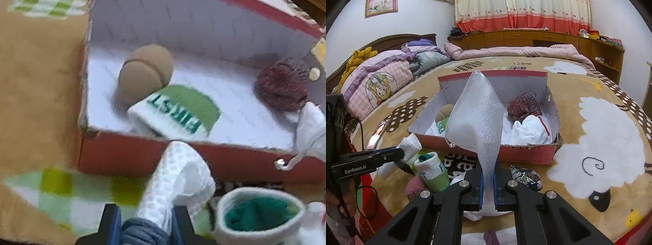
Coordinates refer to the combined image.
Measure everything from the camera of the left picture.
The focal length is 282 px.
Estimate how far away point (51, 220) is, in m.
0.155
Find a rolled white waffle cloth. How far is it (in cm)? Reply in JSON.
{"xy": [175, 176], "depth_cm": 12.6}
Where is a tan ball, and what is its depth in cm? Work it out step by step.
Position in the image: (147, 66)
Endpoints: (116, 89), (171, 55)
Span in the image = sqrt((171 - 116)^2 + (89 - 55)^2) = 65 px
Physical span: about 5.3 cm
Depth = focal length * physical span / span in the image = 282 * 5.3 / 65 = 23.0 cm
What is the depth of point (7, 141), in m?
0.177
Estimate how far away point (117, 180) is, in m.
0.186
